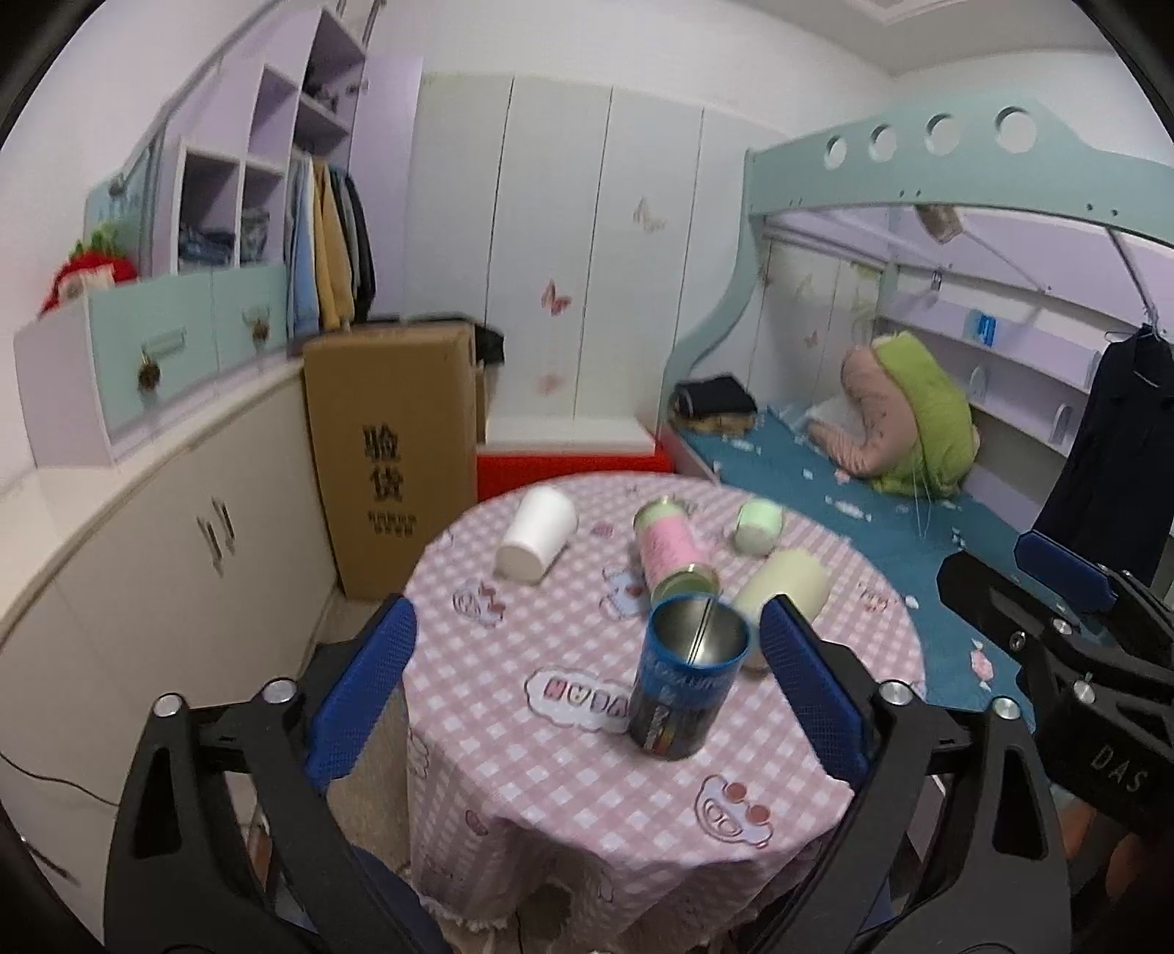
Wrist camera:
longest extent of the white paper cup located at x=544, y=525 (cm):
10.6
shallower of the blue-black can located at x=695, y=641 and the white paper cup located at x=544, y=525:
blue-black can
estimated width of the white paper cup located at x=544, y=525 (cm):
5.7
